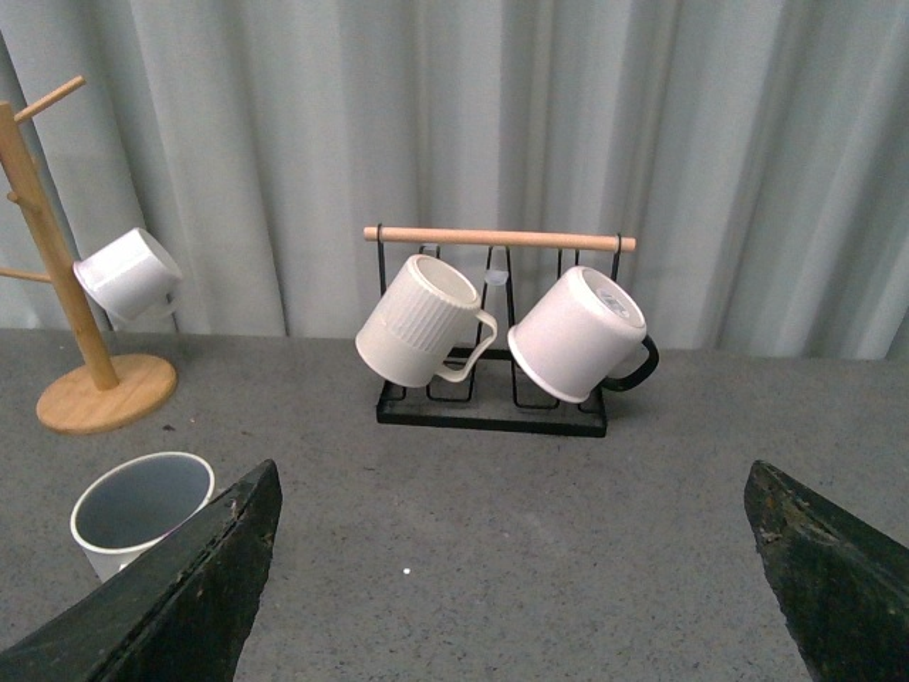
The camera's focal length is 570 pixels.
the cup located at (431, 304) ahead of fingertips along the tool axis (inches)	14
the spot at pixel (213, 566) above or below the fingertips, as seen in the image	below
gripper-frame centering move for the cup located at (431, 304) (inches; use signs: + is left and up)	[1, -5]
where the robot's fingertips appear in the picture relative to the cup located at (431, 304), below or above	below
